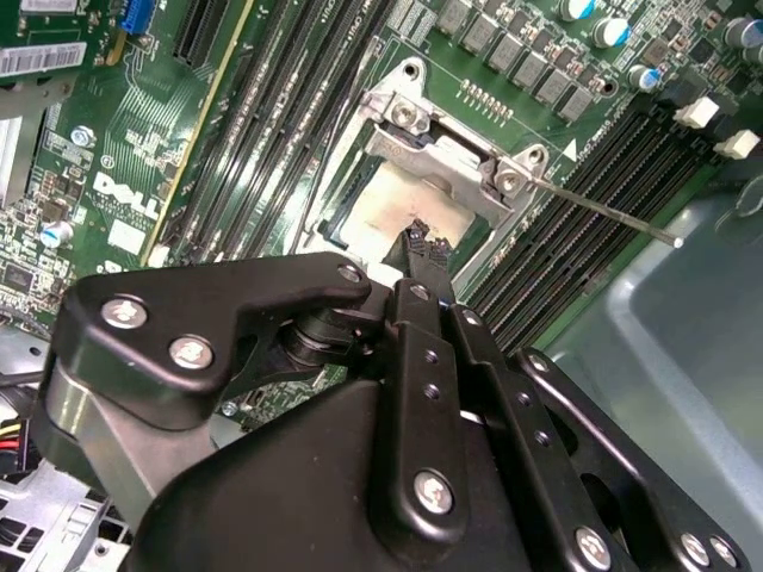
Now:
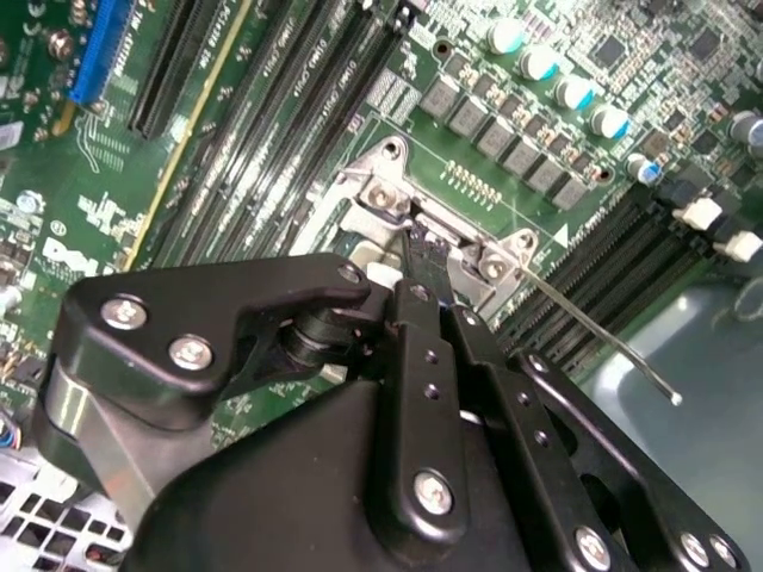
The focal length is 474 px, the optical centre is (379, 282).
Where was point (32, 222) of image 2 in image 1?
[84, 156]
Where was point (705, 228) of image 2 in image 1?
[704, 125]
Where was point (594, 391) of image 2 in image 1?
[607, 305]
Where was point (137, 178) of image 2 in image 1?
[180, 108]
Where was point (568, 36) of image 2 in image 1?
out of view
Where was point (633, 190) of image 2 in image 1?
[636, 100]
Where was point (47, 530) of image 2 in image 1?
hidden
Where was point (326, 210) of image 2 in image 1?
[352, 131]
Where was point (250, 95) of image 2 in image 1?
[282, 24]
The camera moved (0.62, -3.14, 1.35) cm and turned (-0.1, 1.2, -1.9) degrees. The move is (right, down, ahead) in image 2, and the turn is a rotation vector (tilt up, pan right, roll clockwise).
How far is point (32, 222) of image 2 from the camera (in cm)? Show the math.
In image 1: (84, 156)
Lens distortion: small
Corrected for the turn = (84, 156) rotated by (0.1, -1.2, 1.9) degrees = (74, 143)
Shift in y = 143 - 222 = -79 px
Pixels from centre = 143 - 282 = -139 px
Depth = (focal length × move down - pixels from centre × move ahead) / shift = (474 × (-3.14) - (-139) × 1.35) / (-79) = (-1488.36 - (-187.65)) / (-79) = -1300.71 / (-79) = 16.5 cm
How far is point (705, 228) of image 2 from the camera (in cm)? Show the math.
In image 1: (704, 125)
Lens distortion: small
Corrected for the turn = (704, 125) rotated by (0.1, -1.2, 1.9) degrees = (695, 137)
Shift in y = 137 - 228 = -91 px
Pixels from centre = 137 - 282 = -145 px
Depth = (focal length × move down - pixels from centre × move ahead) / shift = (474 × (-3.14) - (-145) × 1.35) / (-91) = (-1488.36 - (-195.75)) / (-91) = -1292.61 / (-91) = 14.2 cm
